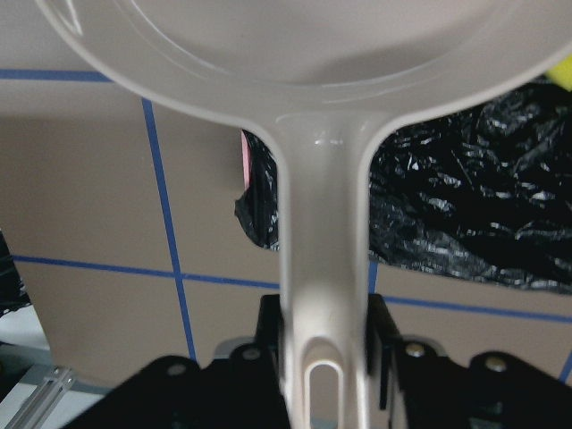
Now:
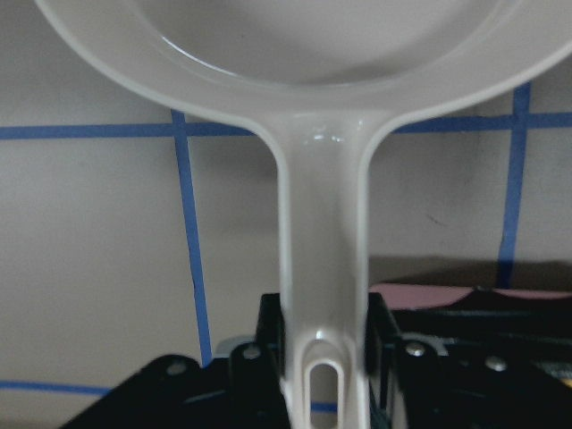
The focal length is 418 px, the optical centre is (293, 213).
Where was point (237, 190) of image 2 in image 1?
out of view
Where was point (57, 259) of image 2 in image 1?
out of view
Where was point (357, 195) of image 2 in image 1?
moved
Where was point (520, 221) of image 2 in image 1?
out of view
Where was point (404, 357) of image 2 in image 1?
on the gripper
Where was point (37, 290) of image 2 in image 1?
out of view
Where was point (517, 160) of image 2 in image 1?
out of view
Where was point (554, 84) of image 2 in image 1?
out of view
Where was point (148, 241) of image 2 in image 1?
out of view
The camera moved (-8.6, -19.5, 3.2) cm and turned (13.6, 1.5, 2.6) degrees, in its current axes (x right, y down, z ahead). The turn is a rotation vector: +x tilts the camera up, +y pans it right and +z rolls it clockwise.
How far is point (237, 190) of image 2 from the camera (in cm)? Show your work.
In image 1: out of view, so can't triangulate
Depth ≈ 31.6 cm
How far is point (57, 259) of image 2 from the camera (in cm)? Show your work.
In image 1: out of view, so can't triangulate
Depth ≈ 35.3 cm
